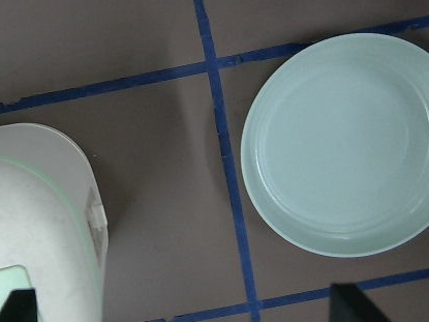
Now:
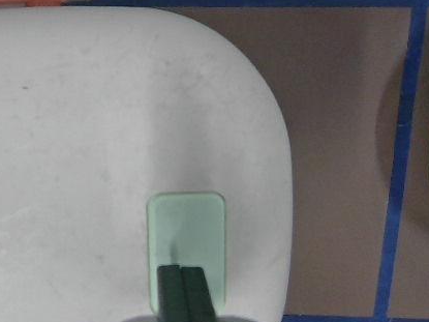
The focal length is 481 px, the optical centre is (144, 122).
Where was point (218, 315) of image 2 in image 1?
out of view
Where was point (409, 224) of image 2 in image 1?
[253, 226]
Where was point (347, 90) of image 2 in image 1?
[179, 139]
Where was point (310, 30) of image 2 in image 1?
[140, 103]
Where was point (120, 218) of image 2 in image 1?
out of view
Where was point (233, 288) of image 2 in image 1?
[46, 318]
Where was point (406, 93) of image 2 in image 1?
[222, 133]
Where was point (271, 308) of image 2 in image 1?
out of view
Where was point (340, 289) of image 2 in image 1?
[216, 286]
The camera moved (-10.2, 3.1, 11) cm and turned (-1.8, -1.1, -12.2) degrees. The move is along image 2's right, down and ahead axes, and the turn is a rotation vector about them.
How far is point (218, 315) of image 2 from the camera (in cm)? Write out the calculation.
Match in image 1: out of view, so can't triangulate
Depth ≈ 16.6 cm
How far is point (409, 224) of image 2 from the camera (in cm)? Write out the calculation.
Match in image 1: (253, 226)
Lens distortion: small
Without the rotation = (253, 226) rotated by (1.8, 1.1, 12.2) degrees = (239, 232)
Shift in x = 239 − 409 = -170 px
Pixels from centre = 239 − 144 = 95 px
Depth = (focal length × move right − pixels from centre × move ahead) ÷ shift = (481 × (-10.2) − 95 × 11) ÷ (-170) = (-4906.2 − 1045) ÷ (-170) = -5951.2 ÷ (-170) = 35.0 cm
